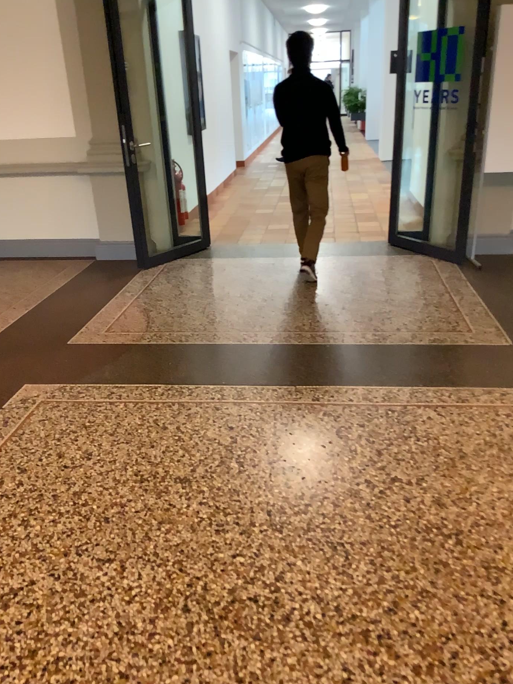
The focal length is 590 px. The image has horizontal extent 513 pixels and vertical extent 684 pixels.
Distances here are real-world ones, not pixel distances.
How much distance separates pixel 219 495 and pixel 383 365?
1385 millimetres

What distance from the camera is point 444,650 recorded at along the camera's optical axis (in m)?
1.63

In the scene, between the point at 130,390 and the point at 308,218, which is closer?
the point at 130,390

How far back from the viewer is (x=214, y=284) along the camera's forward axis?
15.4 ft

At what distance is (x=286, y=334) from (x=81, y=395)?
1.32 meters

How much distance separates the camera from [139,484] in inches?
93.1

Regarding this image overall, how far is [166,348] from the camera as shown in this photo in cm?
359

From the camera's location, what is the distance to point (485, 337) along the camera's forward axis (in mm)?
3571

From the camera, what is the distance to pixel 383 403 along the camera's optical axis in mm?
2880

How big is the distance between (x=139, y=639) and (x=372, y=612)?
69 centimetres

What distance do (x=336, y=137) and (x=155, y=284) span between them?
6.07 ft

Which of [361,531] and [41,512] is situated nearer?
[361,531]

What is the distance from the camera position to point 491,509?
2.15 metres

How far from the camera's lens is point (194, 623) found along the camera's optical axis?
1.75 meters

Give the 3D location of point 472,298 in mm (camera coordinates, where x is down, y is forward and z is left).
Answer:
(-309, 4189, -1537)

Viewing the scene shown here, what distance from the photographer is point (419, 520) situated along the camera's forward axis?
2.11 metres

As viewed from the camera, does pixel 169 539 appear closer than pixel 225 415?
Yes

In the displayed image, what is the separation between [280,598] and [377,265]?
11.7 ft

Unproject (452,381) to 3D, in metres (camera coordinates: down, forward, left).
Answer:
(0.21, 3.07, -1.02)

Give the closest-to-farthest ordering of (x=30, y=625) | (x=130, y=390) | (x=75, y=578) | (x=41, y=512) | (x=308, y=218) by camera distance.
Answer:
(x=30, y=625)
(x=75, y=578)
(x=41, y=512)
(x=130, y=390)
(x=308, y=218)

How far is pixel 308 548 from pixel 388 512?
350mm

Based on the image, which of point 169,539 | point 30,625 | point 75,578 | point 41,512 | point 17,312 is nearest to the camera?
point 30,625

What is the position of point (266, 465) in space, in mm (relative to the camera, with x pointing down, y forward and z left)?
(513, 2456, -43)
